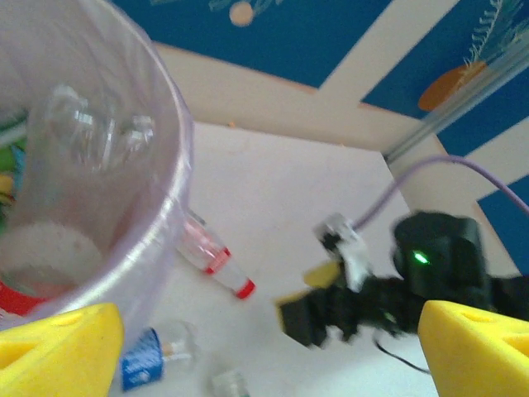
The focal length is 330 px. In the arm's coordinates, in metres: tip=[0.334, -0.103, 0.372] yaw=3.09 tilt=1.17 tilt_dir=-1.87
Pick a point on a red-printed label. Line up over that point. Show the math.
Red-printed label: at (223, 256)
Where the gripper would land: below the image
Offset right in the image ≈ 0.102 m
Offset up in the image ≈ 0.185 m
Image right, in the arm's axes = (cos(yaw), sin(yaw)) = (cos(3.09), sin(3.09)) = (-0.999, 0.052)
Image up, in the arm's axes = (-sin(yaw), cos(yaw)) = (-0.052, -0.999)
Move = offset right × image right + offset up × image up = 0.102 × (-0.999, 0.052) + 0.185 × (-0.052, -0.999) = (-0.112, -0.180) m
Target = tip + move = (0.334, -0.103) + (-0.112, -0.180) = (0.222, -0.283) m
Length of the move = √((-0.112)² + (-0.180)²) = 0.212 m
Lined up before the move (within 0.02 m)? 0.212 ≥ 0.02, so no
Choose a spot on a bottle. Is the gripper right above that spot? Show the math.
Bottle: at (201, 246)
Where the gripper would land: below the image
Offset right in the image ≈ 0.066 m
Offset up in the image ≈ 0.191 m
Image right, in the arm's axes = (cos(yaw), sin(yaw)) = (cos(3.09), sin(3.09)) = (-0.999, 0.052)
Image up, in the arm's axes = (-sin(yaw), cos(yaw)) = (-0.052, -0.999)
Move = offset right × image right + offset up × image up = 0.066 × (-0.999, 0.052) + 0.191 × (-0.052, -0.999) = (-0.076, -0.187) m
Target = tip + move = (0.334, -0.103) + (-0.076, -0.187) = (0.258, -0.290) m
Length of the move = √((-0.076)² + (-0.187)²) = 0.202 m
Lined up (within 0.02 m)? 0.202 ≥ 0.02, so no
